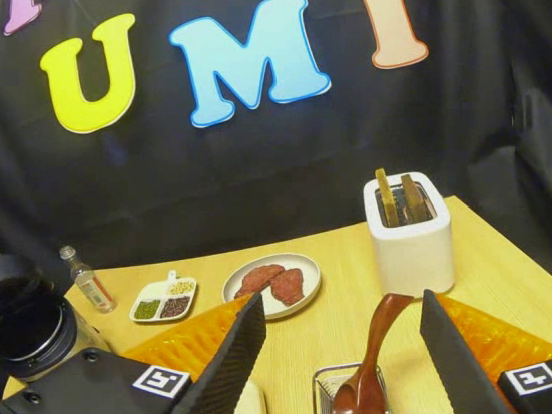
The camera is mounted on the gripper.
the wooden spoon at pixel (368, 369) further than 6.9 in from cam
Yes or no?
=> yes
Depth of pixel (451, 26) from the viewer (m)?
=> about 0.664 m
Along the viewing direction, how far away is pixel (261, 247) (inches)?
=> about 32.4 in
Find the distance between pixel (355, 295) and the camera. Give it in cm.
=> about 54.7 cm
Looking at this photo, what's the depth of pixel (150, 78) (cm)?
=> about 70.4 cm
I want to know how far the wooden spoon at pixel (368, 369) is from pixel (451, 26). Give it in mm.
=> about 935 mm
